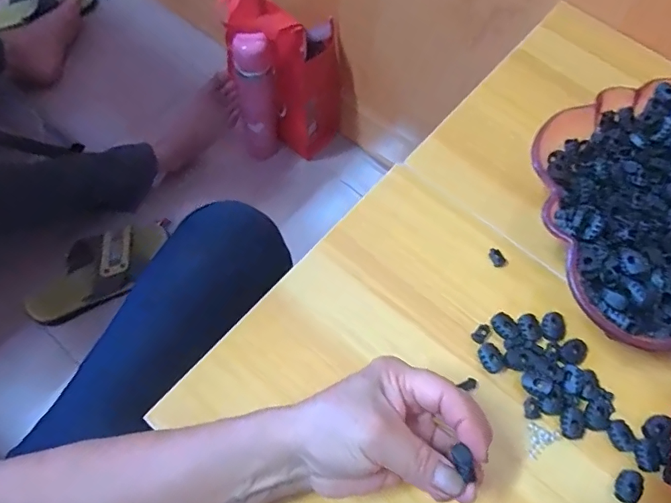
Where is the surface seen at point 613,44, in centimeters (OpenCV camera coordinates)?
(30.0, -22.3, 51.2)

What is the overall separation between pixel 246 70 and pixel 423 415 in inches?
27.53

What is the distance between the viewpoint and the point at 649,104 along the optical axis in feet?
1.355

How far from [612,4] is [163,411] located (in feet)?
1.947

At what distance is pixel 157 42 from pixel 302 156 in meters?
0.595

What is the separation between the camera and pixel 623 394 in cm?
36.4

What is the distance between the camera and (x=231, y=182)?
1010 mm

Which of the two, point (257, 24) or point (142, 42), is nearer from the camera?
point (257, 24)

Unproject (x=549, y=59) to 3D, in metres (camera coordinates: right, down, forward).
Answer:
(0.223, -0.200, 0.495)

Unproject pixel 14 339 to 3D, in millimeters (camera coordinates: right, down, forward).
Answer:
(-569, 157, 844)

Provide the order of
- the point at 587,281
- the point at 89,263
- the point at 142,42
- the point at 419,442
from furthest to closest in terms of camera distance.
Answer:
1. the point at 142,42
2. the point at 89,263
3. the point at 587,281
4. the point at 419,442

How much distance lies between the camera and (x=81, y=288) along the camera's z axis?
85.7cm

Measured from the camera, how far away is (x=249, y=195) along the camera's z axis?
3.383 ft

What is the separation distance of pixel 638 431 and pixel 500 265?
0.155 metres

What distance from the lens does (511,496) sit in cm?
32.9

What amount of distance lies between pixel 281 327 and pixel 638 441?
273 millimetres

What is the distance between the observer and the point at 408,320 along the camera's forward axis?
0.385 metres

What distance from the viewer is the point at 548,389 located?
0.347 meters

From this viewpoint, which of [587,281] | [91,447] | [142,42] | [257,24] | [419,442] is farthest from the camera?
[142,42]

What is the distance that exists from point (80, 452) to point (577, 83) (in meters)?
0.534

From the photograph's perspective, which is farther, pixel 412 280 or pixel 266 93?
pixel 266 93

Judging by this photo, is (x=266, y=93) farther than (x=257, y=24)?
Yes

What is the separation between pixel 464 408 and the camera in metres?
0.269
